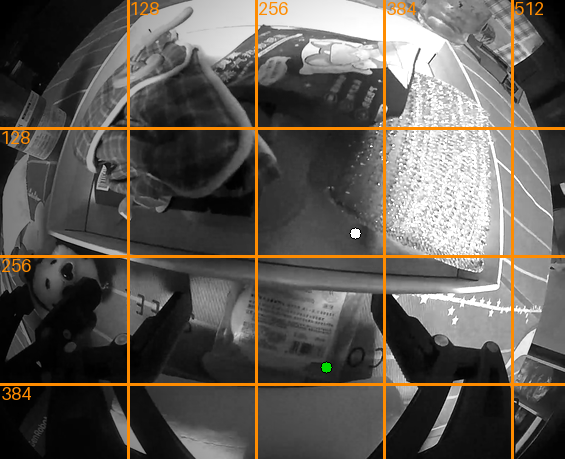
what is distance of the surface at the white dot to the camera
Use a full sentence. Seen from the camera, the surface at the white dot lies at a depth of 10.3 centimetres.
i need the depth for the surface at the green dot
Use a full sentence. The depth at the surface at the green dot is 10.3 centimetres.
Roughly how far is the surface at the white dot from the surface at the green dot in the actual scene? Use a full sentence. As the crow flies, the surface at the white dot to the surface at the green dot is 7.6 centimetres.
